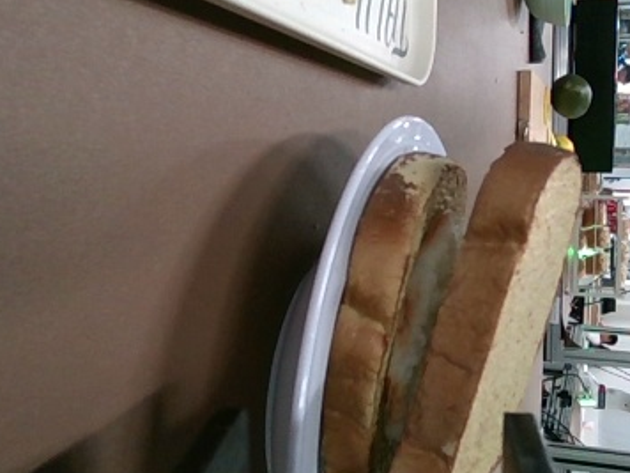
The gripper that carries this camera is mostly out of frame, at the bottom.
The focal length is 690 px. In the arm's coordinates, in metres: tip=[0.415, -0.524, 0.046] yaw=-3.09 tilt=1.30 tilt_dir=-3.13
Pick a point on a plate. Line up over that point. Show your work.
Plate: at (299, 403)
Spot straight below the gripper: (292, 455)
Error right in the picture: about 0.004 m
Error up in the picture: about 0.012 m
Picture right, in the arm's axes = (cos(yaw), sin(yaw)) = (cos(-3.09), sin(-3.09)) = (-0.999, -0.052)
Picture up, in the arm's axes = (-sin(yaw), cos(yaw)) = (0.052, -0.999)
Move = error right * picture right + error up * picture up = 0.004 * (-0.999, -0.052) + 0.012 * (0.052, -0.999) = (-0.003, -0.012) m
Target = tip + move = (0.415, -0.524) + (-0.003, -0.012) = (0.412, -0.536) m
Length of the move = sqrt((-0.003)^2 + (-0.012)^2) = 0.012 m
Already lined up (within 0.02 m)? 0.012 < 0.02, so yes
